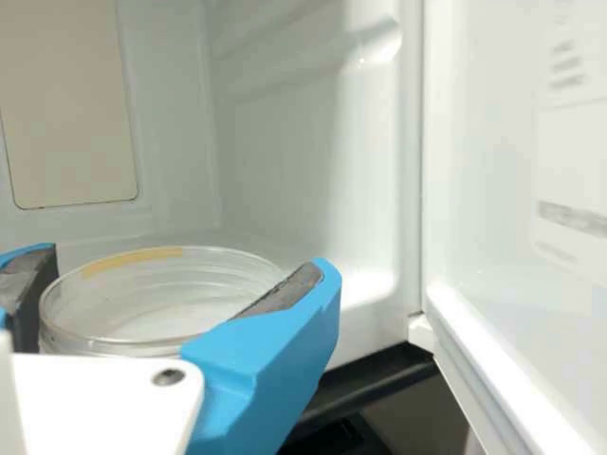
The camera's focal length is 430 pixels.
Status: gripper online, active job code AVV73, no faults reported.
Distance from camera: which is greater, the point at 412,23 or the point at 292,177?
the point at 292,177
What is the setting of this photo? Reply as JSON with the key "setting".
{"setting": "the inside of a white, microwave-like appliance with its door open"}
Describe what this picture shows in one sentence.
A gripper with blue and dark grey fingers holds a round clear container at the opening of a white appliance that looks like a microwave, with its door open.
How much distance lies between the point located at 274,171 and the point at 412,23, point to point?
17 centimetres
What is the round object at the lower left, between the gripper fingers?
It is a clear, round container with an open top.
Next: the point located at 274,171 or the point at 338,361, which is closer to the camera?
the point at 338,361
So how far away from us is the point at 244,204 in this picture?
42 centimetres
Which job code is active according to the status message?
AVV73
